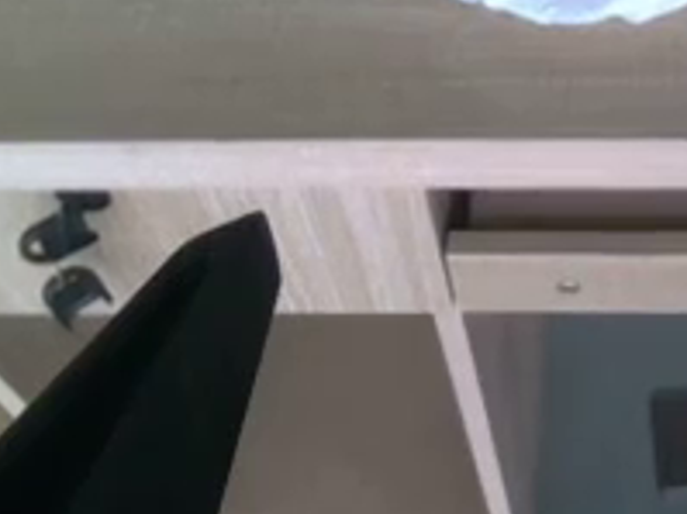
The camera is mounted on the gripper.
closer to camera (the spot at (x=571, y=450) vs the spot at (x=505, y=36))	the spot at (x=505, y=36)
the spot at (x=681, y=167) camera range	41.5 cm
the spot at (x=640, y=132) depth estimate	41.2 cm
the spot at (x=512, y=443) depth value	80.9 cm
the spot at (x=509, y=336) distance to camera	80.6 cm
